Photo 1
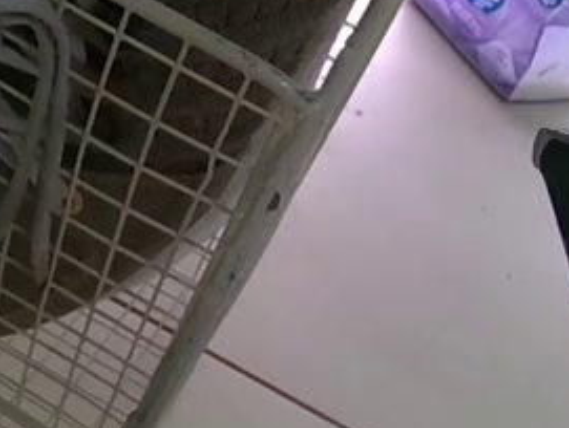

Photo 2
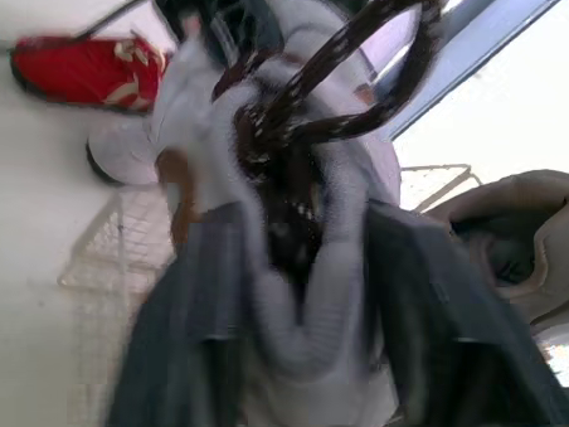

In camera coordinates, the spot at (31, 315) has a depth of 32 cm.
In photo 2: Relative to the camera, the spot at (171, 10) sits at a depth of 19 cm.
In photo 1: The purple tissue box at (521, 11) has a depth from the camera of 47 cm.
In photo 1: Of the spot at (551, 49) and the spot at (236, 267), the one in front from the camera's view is the spot at (236, 267).
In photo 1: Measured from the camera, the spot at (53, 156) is 14 cm away.
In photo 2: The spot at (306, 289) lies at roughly 9 cm from the camera.
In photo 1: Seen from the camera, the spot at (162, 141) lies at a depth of 15 cm.
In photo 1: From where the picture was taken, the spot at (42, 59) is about 13 cm away.
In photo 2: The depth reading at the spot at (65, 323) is 33 cm.
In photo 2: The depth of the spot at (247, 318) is 8 cm.
